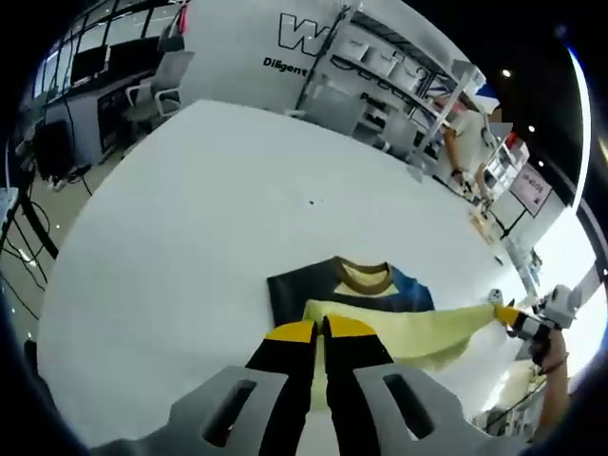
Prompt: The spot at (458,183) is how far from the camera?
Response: 44.7in

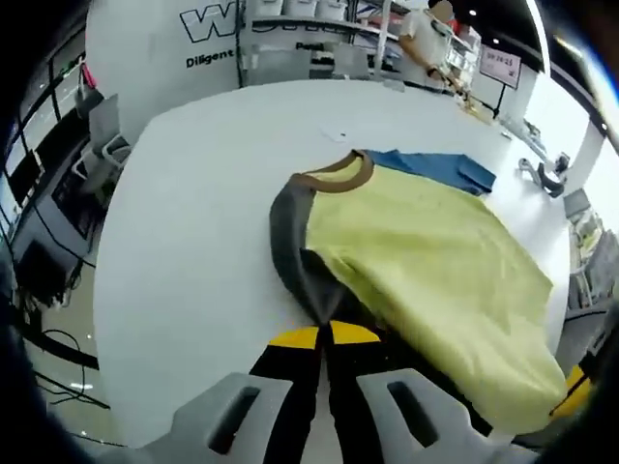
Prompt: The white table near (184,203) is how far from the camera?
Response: 9.4in

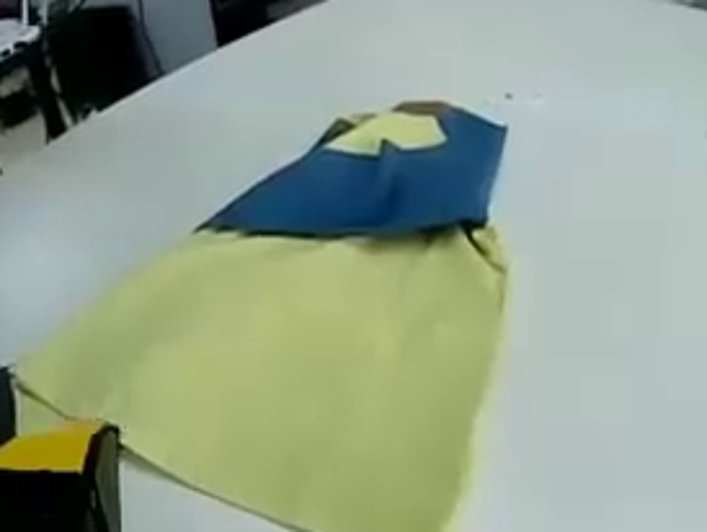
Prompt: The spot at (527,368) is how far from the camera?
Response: 11.6in

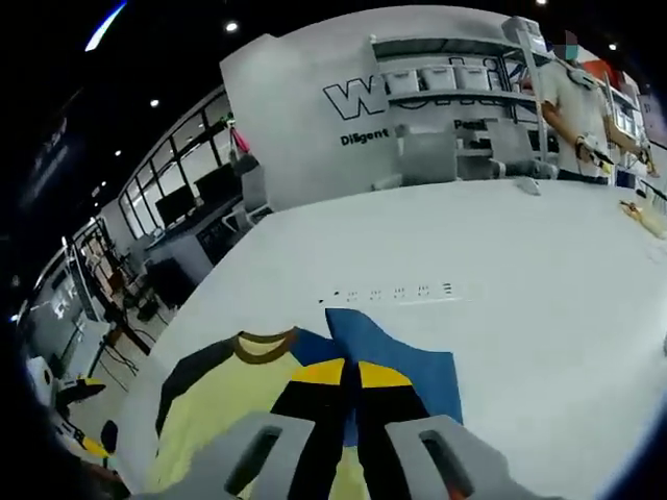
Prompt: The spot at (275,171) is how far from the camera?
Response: 92.4in

